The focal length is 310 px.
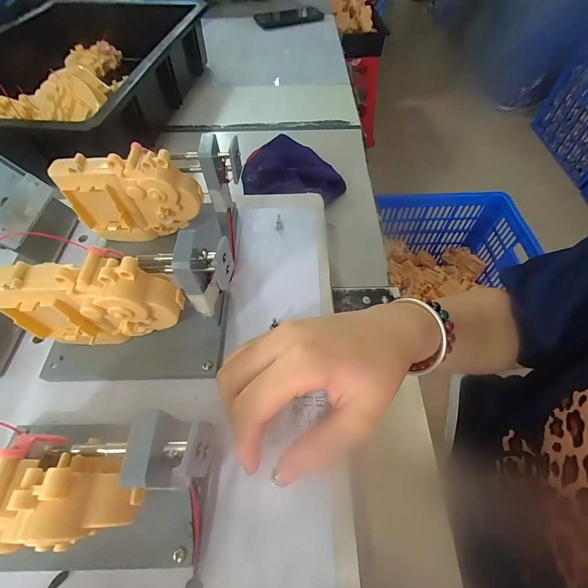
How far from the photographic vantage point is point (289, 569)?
0.541ft

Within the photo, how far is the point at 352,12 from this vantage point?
1304 mm

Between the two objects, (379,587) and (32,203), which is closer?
(379,587)

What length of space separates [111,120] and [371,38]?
1.250 metres

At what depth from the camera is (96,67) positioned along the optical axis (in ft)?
1.904

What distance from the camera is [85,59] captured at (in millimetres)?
581

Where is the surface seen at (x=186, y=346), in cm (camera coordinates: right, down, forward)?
(-7.6, 3.7, 22.0)

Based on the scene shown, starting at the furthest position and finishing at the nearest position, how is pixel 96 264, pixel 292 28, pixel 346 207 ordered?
pixel 292 28
pixel 346 207
pixel 96 264

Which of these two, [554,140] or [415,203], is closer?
[415,203]

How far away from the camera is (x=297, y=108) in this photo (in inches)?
24.28

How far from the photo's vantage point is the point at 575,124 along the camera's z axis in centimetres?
151.0

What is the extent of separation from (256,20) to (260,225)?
77.9 centimetres

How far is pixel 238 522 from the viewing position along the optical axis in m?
0.175

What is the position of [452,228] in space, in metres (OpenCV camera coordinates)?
(0.538, -0.224, 1.063)

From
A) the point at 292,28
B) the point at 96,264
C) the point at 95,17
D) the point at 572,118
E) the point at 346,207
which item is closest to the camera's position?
the point at 96,264

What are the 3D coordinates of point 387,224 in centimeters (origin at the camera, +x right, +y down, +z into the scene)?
(31.4, -23.4, 104.4)

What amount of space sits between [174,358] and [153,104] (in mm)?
461

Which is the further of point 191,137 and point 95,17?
point 95,17

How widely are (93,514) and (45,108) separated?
0.479m

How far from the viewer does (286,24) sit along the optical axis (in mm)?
775

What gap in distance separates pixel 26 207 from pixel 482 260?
1168 millimetres

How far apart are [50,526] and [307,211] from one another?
0.884ft

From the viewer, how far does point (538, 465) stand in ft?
0.829
